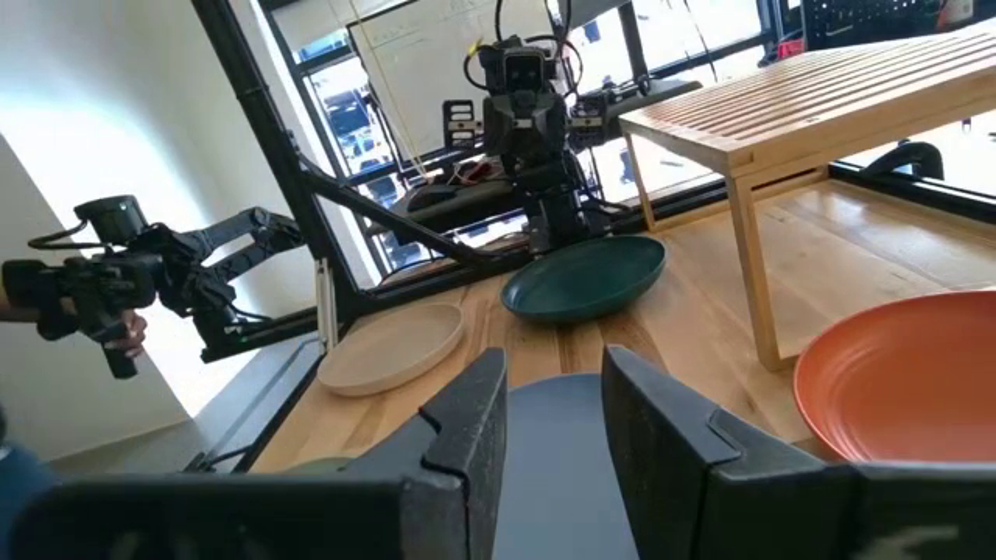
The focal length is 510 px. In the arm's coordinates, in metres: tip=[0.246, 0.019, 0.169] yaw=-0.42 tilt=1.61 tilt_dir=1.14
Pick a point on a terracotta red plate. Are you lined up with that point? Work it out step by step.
Terracotta red plate: at (897, 371)
Going straight down, the gripper lands: below the picture
Offset right in the picture ≈ 0.192 m
Offset up in the picture ≈ 0.185 m
Picture right, in the arm's axes = (cos(yaw), sin(yaw)) = (cos(-0.42), sin(-0.42)) = (0.913, -0.408)
Picture up, in the arm's axes = (-sin(yaw), cos(yaw)) = (0.408, 0.913)
Move = offset right · picture right + offset up · picture up = 0.192 · (0.913, -0.408) + 0.185 · (0.408, 0.913) = (0.251, 0.091) m
Target = tip + move = (0.246, 0.019) + (0.251, 0.091) = (0.497, 0.110) m
Distance to move = √(0.251² + 0.091²) = 0.267 m
Lined up (within 0.02 m)? 0.267 ≥ 0.02, so no
